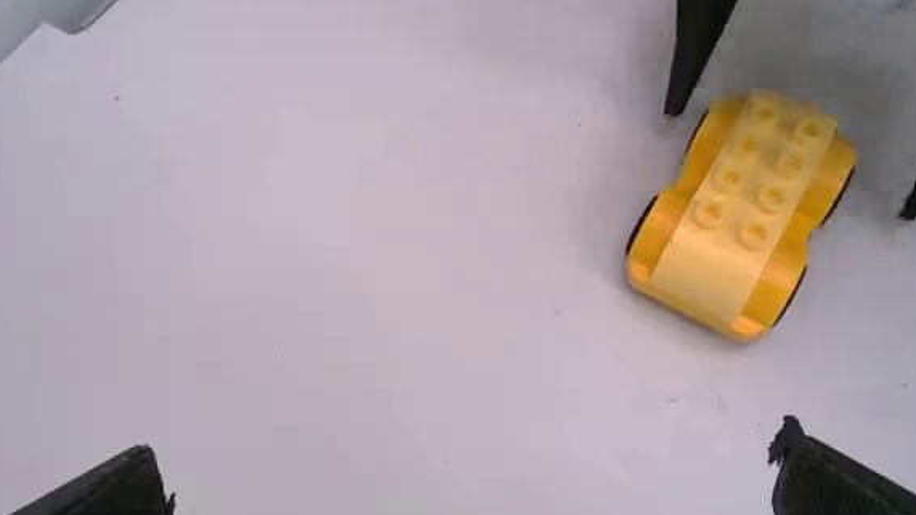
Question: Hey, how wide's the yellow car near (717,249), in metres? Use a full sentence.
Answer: The width across the yellow car near (717,249) works out to 0.050 metres.

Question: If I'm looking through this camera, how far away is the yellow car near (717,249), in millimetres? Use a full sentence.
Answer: The estimated depth of the yellow car near (717,249) from the camera is 210 millimetres.

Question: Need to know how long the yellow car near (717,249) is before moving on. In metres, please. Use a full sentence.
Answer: At full length, the yellow car near (717,249) measures close to 0.089 metres.

